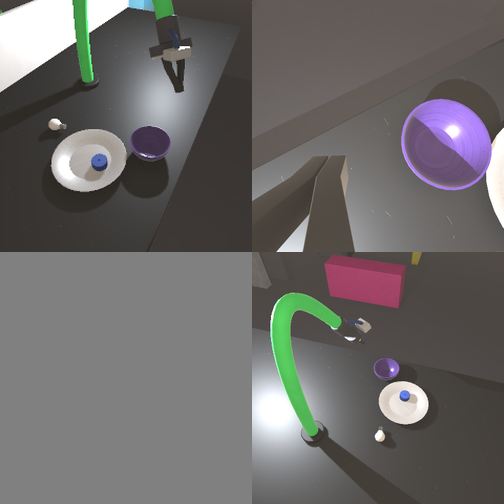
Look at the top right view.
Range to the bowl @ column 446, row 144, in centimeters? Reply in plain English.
The bowl @ column 446, row 144 is at a depth of 25.5 cm.

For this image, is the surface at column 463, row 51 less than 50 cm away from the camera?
no

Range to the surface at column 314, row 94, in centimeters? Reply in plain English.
From the lens, the surface at column 314, row 94 is about 107.6 cm away.

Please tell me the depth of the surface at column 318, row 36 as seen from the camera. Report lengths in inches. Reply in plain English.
From where the picture was taken, the surface at column 318, row 36 is about 47.9 in away.

